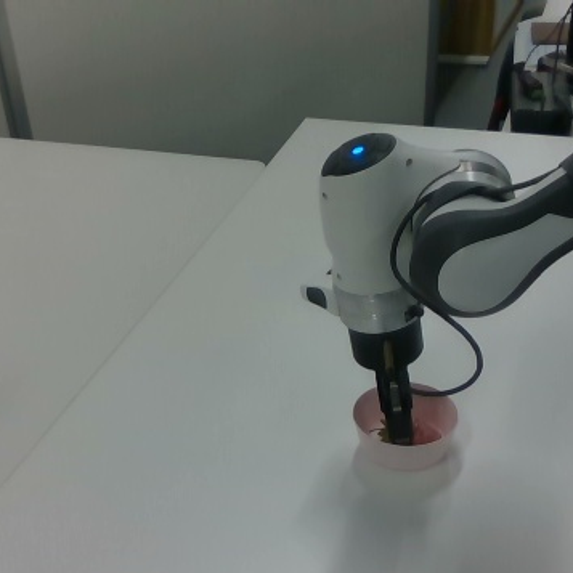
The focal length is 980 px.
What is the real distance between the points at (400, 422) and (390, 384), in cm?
4.1
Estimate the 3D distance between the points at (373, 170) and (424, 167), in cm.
5.1
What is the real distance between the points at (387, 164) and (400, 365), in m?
0.219
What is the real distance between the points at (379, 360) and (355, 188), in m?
0.196
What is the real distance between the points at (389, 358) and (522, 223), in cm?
23.2
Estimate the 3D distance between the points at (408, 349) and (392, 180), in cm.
18.9
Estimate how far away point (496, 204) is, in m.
0.812
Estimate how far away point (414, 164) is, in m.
0.867
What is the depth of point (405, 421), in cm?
99.8
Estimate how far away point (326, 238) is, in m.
0.917
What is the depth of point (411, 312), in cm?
94.8
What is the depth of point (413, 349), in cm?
98.4
